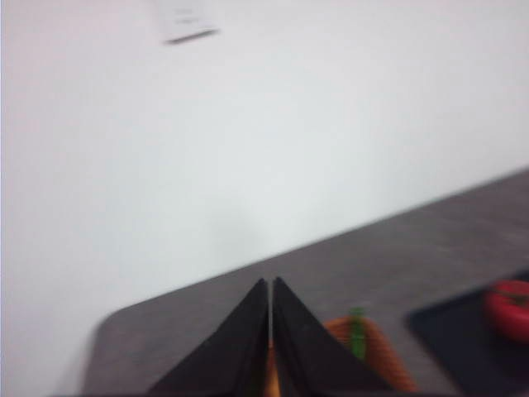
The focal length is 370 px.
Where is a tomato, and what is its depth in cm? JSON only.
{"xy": [507, 298], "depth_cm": 54.3}
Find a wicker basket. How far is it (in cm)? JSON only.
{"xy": [383, 360], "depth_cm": 46.9}
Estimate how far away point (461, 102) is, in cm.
84.5
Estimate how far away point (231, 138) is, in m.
0.729
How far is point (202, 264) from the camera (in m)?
0.795
